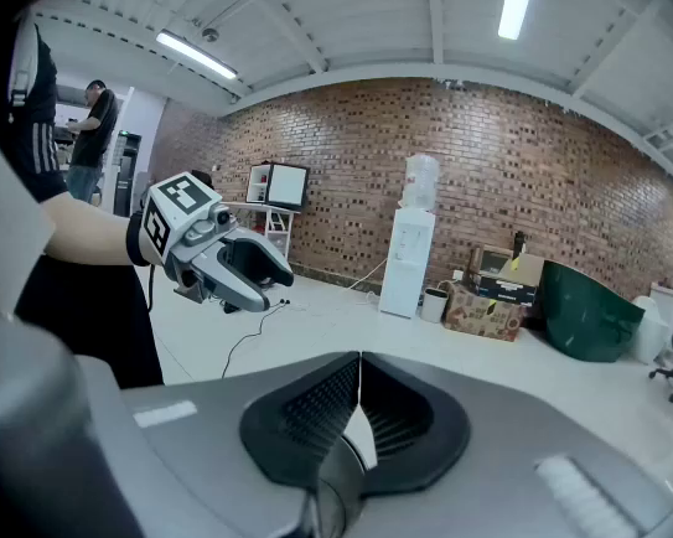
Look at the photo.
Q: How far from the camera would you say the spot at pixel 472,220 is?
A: 1.4 meters
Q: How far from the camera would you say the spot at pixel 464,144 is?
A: 1.3 meters
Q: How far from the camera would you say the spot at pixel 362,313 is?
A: 1.5 meters
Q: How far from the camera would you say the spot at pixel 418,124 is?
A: 1.5 meters
